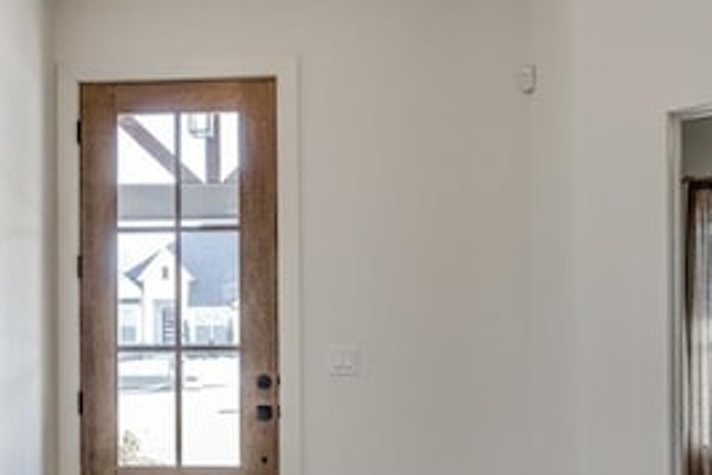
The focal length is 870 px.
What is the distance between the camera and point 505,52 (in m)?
4.13

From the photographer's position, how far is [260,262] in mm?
3888

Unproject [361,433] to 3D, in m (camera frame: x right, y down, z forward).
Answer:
(0.02, 0.87, 3.87)

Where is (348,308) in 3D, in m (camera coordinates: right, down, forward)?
(-0.05, 0.32, 3.93)

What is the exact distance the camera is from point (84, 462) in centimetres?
370

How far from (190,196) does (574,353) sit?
1735 mm

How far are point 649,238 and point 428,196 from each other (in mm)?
972

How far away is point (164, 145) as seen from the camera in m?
3.91

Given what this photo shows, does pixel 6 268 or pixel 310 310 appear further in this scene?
pixel 310 310

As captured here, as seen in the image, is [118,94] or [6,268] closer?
[6,268]

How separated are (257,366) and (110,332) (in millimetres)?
682

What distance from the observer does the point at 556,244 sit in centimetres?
378

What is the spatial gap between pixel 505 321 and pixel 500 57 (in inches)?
45.8

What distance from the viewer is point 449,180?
403 cm

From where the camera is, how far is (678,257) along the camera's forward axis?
3.41 m

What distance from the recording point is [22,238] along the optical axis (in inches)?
129

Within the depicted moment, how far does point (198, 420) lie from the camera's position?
379 cm

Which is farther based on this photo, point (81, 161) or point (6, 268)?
point (81, 161)

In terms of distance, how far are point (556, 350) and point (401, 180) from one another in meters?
0.99

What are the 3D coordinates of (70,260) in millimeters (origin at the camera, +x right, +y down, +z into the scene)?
(-1285, 96, 3792)

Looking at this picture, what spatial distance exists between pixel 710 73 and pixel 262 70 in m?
1.75
